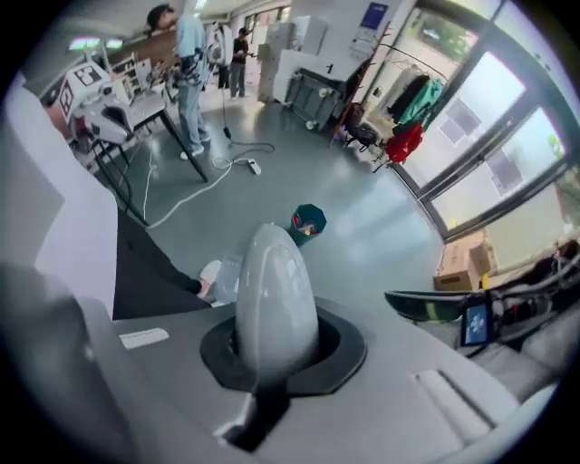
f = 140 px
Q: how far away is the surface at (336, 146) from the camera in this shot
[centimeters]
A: In this image, the depth of the surface at (336, 146) is roughly 177.2 centimeters.
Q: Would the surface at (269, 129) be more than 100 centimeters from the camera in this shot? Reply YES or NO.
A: YES
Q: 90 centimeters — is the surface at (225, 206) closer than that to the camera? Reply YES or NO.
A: NO
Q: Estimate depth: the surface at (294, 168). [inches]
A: Along the camera's viewing axis, the surface at (294, 168) is 55.7 inches out.
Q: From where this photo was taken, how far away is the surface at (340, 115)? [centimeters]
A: The camera sees the surface at (340, 115) at a depth of 166.7 centimeters.
